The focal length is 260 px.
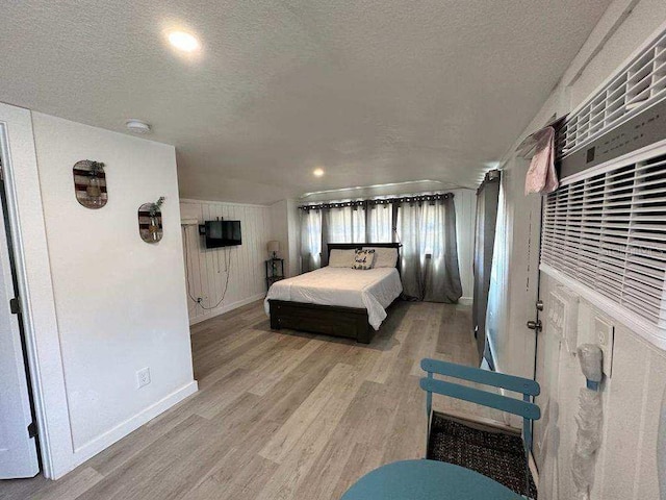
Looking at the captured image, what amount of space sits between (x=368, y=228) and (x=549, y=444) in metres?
4.29

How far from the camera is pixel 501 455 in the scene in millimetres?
1428

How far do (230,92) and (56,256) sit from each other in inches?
55.7

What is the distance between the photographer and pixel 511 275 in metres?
1.76

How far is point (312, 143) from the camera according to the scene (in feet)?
7.11

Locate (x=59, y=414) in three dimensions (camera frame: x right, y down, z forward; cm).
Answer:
(-163, 98, 156)

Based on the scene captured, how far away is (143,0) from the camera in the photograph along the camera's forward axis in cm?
76

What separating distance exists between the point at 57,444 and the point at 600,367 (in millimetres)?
2663

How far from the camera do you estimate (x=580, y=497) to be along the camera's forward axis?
0.80 meters

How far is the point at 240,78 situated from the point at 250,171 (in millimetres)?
2031

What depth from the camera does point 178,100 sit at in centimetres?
138

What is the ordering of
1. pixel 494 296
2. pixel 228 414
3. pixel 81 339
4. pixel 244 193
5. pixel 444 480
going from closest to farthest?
pixel 444 480, pixel 81 339, pixel 228 414, pixel 494 296, pixel 244 193

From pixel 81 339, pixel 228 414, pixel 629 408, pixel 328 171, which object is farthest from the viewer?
pixel 328 171

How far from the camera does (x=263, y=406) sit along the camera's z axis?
212 centimetres

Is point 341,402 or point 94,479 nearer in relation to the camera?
point 94,479

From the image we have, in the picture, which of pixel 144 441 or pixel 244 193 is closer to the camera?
pixel 144 441

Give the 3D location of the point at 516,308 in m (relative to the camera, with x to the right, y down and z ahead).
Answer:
(1.23, 0.39, 1.75)

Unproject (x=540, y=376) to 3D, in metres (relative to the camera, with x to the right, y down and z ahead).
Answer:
(1.17, 0.71, 1.47)

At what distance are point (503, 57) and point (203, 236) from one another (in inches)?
170

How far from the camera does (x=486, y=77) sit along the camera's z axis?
1.16 meters

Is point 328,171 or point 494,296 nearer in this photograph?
point 494,296

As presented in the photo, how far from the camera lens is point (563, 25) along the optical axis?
0.84 meters

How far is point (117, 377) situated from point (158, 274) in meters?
0.75
